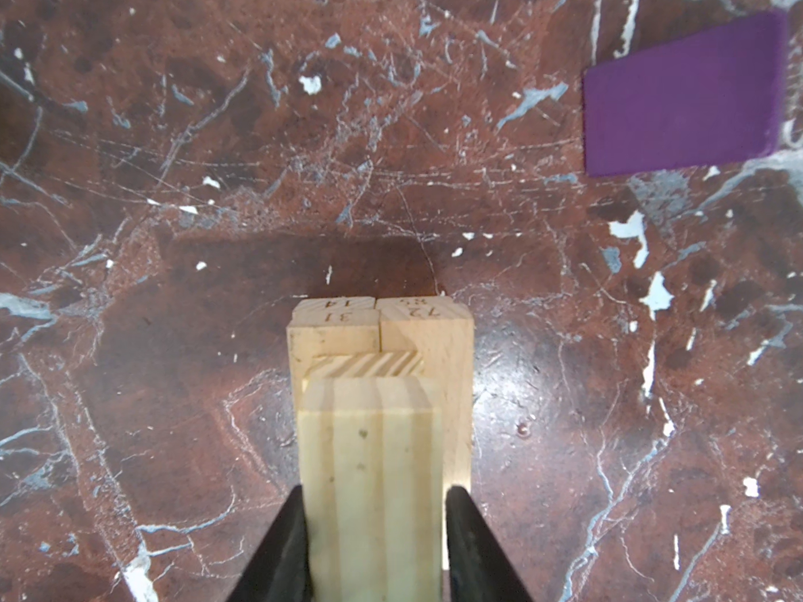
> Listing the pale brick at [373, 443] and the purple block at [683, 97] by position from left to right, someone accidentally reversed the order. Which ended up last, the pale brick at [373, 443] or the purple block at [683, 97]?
the pale brick
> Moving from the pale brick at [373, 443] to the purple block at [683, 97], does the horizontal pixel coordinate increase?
yes
